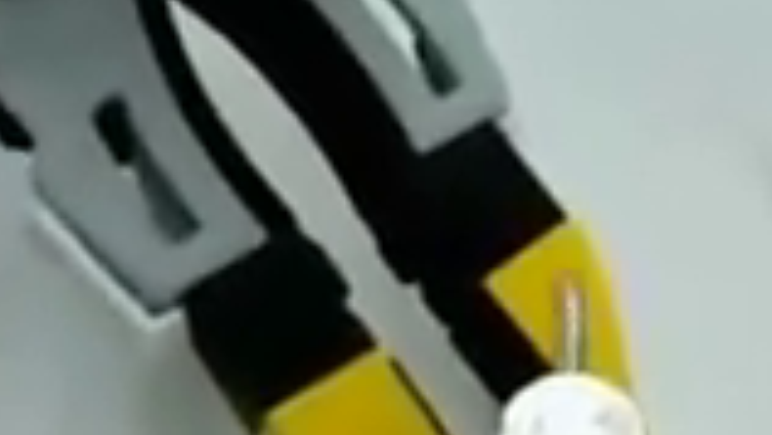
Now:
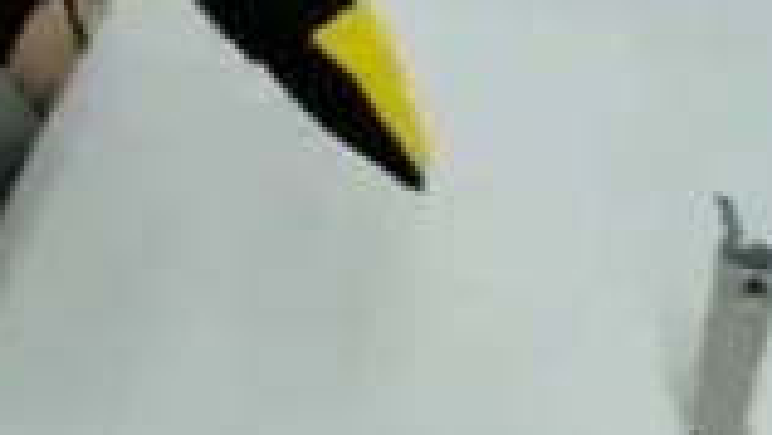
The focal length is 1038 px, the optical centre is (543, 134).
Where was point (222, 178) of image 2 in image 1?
hidden
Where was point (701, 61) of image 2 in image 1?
out of view
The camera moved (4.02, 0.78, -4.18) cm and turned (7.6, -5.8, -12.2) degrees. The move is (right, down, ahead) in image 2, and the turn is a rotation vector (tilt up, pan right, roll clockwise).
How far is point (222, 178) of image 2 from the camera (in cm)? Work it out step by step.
Match in image 1: hidden, so can't triangulate
Depth: about 33.0 cm
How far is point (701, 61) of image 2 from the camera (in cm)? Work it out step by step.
Match in image 1: out of view, so can't triangulate
Depth: about 39.2 cm
